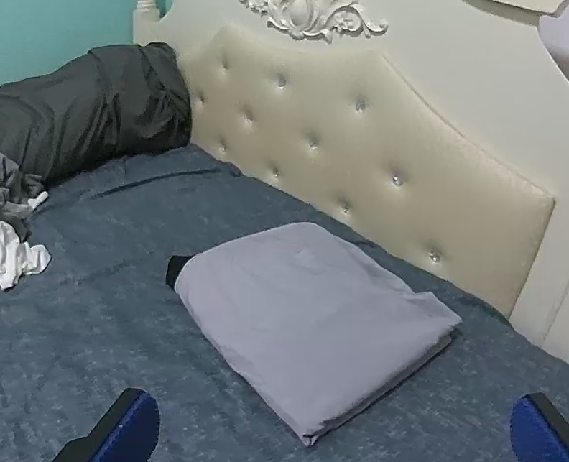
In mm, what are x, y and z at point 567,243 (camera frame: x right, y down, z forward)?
(369, 10, 502)

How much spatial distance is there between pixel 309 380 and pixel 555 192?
15.23 inches

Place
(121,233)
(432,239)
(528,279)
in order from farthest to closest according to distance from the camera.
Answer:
(121,233) → (432,239) → (528,279)

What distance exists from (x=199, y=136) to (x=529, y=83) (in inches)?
29.64

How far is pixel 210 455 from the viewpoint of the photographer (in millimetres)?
416

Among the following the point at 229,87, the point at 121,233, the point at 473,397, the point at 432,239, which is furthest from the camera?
the point at 229,87

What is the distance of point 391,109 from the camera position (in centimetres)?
64.1

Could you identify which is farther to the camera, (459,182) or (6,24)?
(6,24)

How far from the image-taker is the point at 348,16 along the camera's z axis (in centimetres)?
65.0

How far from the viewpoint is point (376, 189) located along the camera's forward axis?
70.5 cm

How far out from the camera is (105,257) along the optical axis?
2.323 ft

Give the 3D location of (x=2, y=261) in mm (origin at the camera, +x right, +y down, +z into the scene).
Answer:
(-460, 39, 620)

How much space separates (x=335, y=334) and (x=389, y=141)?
0.314 m

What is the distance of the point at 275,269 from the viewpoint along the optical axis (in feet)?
1.997

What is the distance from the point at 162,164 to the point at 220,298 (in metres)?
0.507

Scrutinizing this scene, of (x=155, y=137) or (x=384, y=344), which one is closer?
(x=384, y=344)

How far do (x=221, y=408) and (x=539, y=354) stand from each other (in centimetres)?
41.6

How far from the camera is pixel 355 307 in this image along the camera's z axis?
0.543 metres

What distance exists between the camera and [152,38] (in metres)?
1.101

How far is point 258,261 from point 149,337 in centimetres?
18.4

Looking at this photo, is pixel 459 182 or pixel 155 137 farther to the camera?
pixel 155 137

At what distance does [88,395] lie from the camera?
1.563 ft

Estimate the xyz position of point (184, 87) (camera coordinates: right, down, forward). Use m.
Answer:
(-0.240, -0.342, 1.010)
